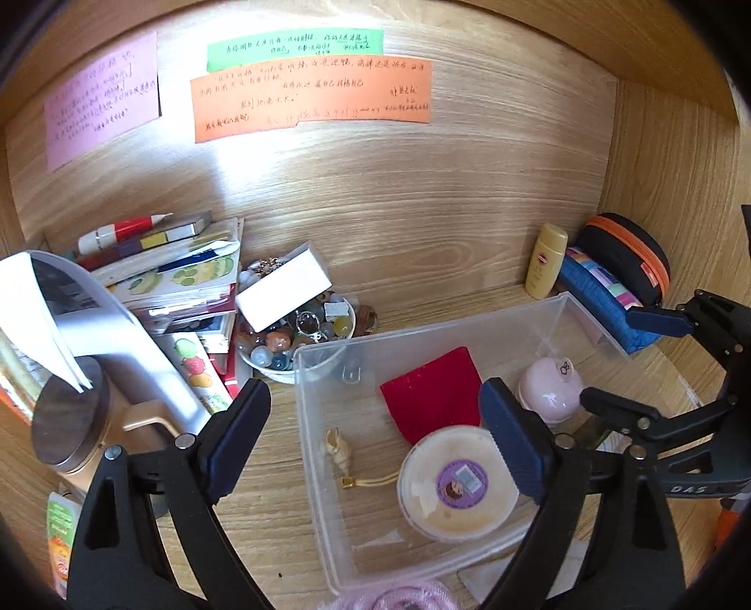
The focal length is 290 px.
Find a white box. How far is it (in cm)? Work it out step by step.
Location: (281, 286)
Endpoints: (271, 271), (295, 309)
Span in the image = sqrt((295 - 271)^2 + (309 - 271)^2) = 45 px
True span ≈ 3.4 cm
Distance from the camera = focal length * true span / span in the image = 290 * 3.4 / 45 = 21.9 cm
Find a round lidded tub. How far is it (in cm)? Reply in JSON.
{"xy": [457, 484], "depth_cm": 12.6}
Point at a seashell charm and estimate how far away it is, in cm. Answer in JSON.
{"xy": [339, 451], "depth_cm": 19.2}
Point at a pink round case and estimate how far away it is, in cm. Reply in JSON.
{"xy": [551, 387], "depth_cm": 19.8}
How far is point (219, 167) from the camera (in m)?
0.199
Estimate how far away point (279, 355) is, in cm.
21.3
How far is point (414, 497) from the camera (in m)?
0.122
